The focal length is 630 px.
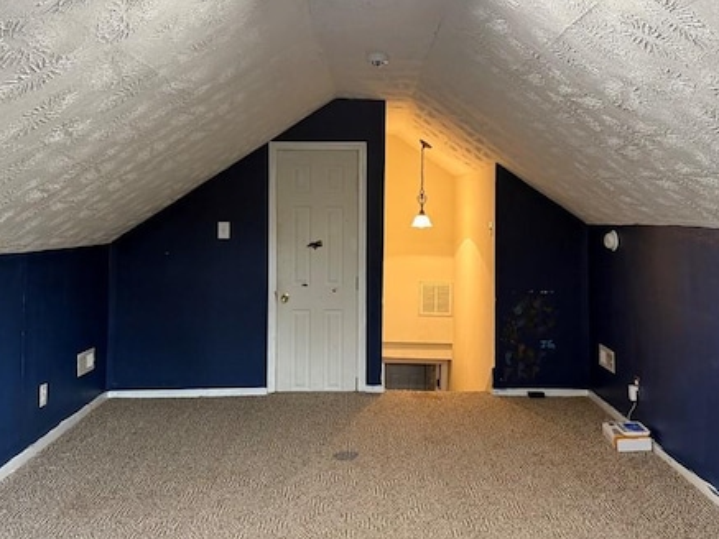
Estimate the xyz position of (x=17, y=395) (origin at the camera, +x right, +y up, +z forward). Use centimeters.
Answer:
(-181, -66, 344)

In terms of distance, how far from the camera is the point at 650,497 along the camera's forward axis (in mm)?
3022

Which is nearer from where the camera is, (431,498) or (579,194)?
(431,498)

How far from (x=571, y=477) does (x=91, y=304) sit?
3.28 metres

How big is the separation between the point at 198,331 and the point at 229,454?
1.42 metres

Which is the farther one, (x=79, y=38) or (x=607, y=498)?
(x=607, y=498)

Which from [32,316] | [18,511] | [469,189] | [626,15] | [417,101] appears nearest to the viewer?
[626,15]

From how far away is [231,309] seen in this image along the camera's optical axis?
15.9 ft

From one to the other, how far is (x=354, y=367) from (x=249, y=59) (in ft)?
9.12

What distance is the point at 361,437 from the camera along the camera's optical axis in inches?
153

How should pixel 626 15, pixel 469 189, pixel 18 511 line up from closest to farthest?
pixel 626 15, pixel 18 511, pixel 469 189

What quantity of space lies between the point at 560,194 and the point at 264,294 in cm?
230

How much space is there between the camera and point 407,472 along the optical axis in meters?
3.35

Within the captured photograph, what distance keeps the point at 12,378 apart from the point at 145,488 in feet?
3.06

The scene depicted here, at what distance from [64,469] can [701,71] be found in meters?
3.44

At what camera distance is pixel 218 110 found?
317cm

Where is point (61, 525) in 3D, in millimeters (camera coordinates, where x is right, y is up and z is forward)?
(-1273, -1088, 2821)

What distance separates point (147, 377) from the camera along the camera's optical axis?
484 centimetres

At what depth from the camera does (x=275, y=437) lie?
3894 mm

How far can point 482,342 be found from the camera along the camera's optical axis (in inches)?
214

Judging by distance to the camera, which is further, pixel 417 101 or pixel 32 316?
pixel 417 101

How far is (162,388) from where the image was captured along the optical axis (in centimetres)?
484

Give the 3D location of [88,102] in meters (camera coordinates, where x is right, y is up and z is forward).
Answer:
(-0.92, 0.57, 2.12)
